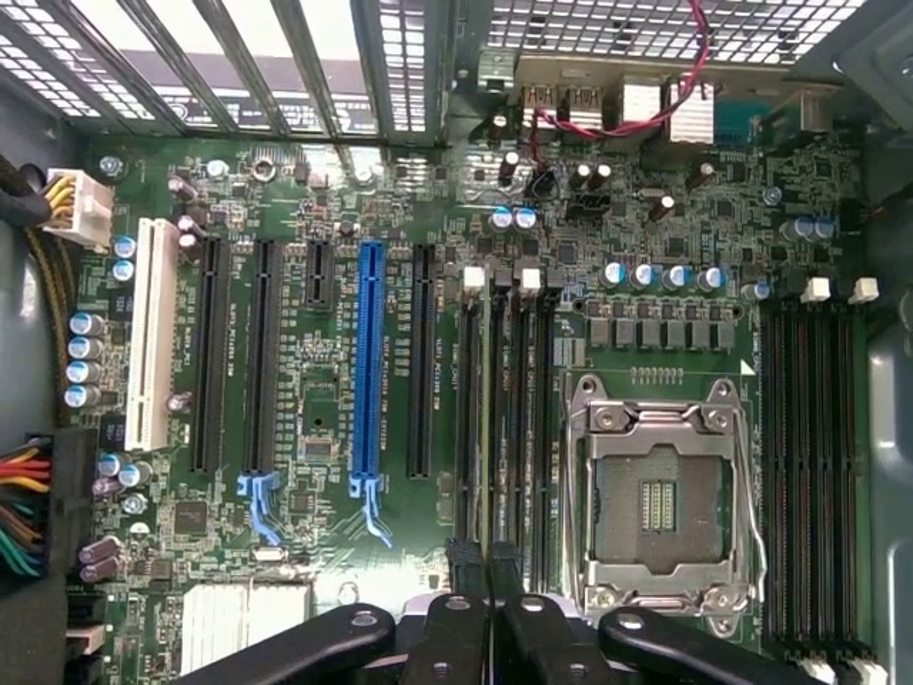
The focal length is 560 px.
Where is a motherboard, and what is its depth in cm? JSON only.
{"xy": [344, 371], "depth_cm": 22.5}
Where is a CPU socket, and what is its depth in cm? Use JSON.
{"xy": [658, 495], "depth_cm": 22.5}
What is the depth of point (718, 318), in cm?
23.4
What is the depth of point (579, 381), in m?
0.228
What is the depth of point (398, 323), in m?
0.227
